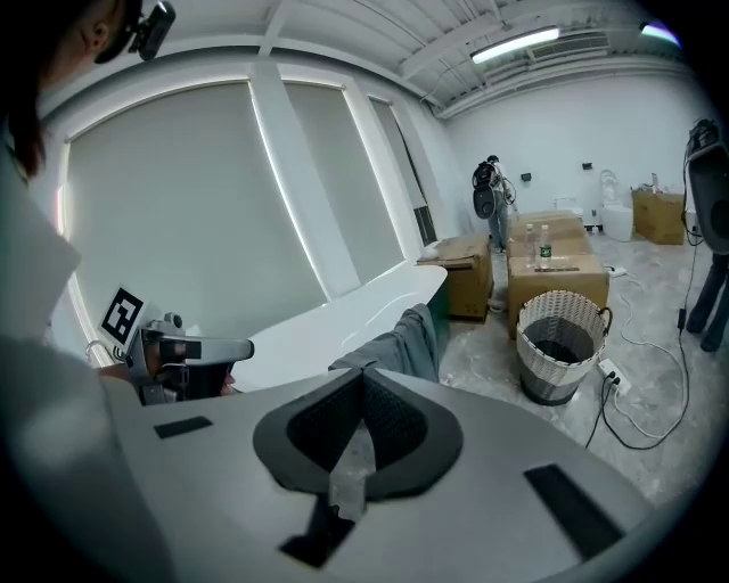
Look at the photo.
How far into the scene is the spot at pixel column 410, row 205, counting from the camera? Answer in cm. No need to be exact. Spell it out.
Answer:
one hundred sixty-one centimetres
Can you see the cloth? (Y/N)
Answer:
Y
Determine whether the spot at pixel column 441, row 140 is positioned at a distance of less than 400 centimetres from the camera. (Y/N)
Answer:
Y
